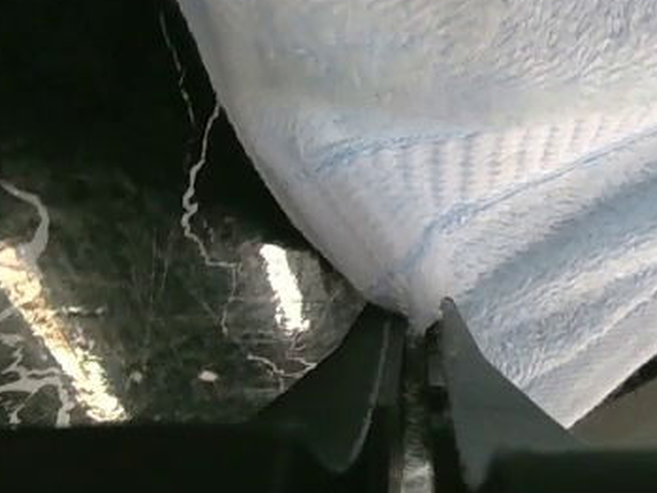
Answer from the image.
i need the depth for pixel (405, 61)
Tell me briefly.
The z-distance from the camera to pixel (405, 61) is 4.7 inches.
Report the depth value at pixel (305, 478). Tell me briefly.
From the lens, pixel (305, 478) is about 1.6 inches away.
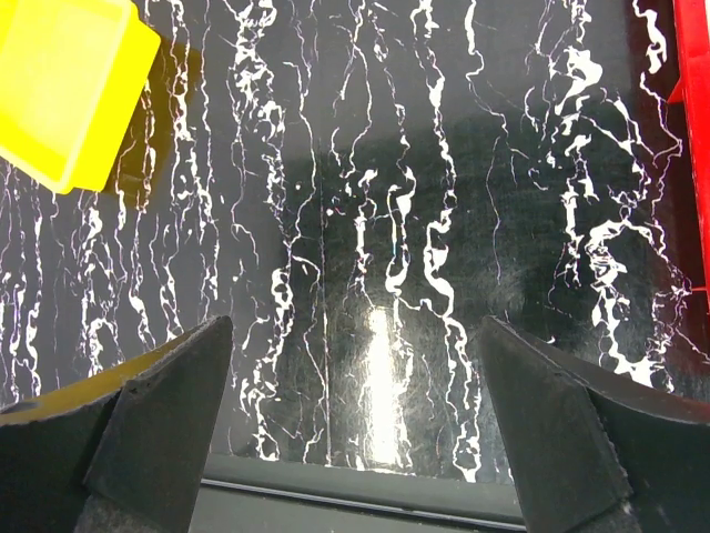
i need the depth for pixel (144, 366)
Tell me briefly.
The z-distance from the camera to pixel (144, 366) is 3.9 inches.
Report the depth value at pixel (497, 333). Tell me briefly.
From the lens, pixel (497, 333) is about 5.2 inches away.
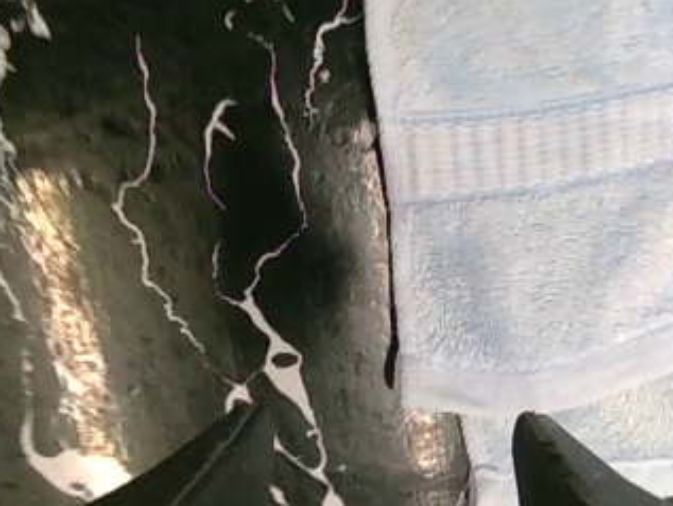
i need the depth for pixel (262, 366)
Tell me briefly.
The z-distance from the camera to pixel (262, 366) is 9.1 inches.
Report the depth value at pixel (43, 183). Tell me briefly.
From the lens, pixel (43, 183) is about 8.5 inches away.
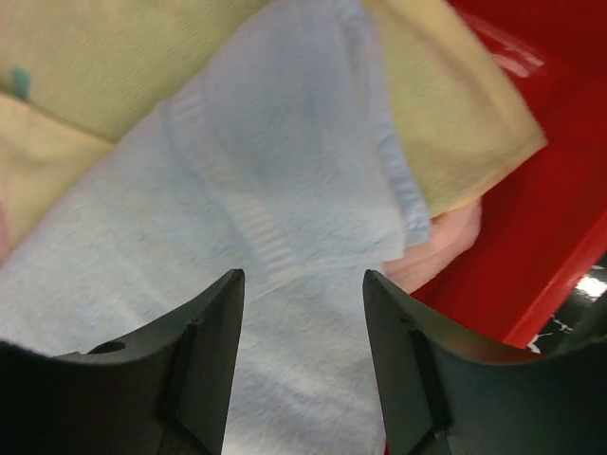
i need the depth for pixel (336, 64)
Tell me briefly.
The z-distance from the camera to pixel (336, 64) is 6.0 inches.
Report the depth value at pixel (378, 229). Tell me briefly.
From the lens, pixel (378, 229) is about 7.7 inches away.
